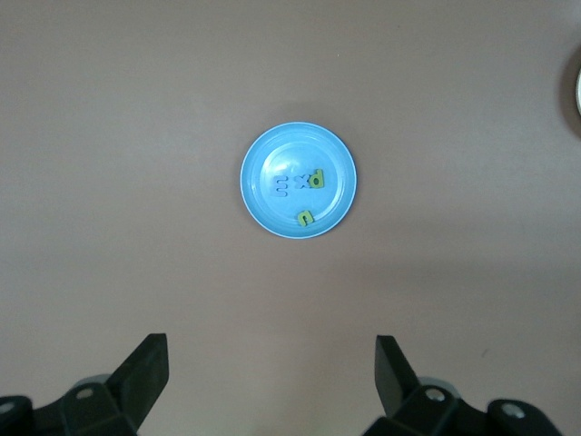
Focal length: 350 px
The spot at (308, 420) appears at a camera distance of 688 millimeters.
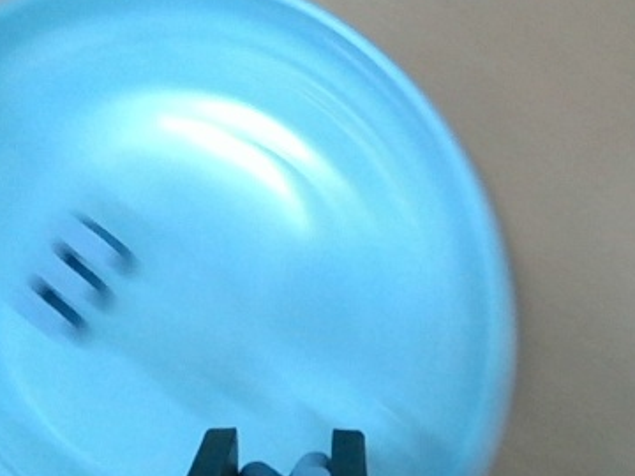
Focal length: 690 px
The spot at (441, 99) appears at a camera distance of 201 millimeters.
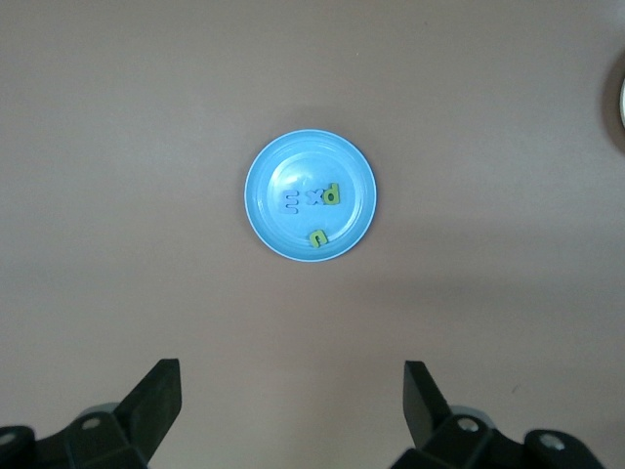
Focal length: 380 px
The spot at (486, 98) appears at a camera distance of 572 millimeters.
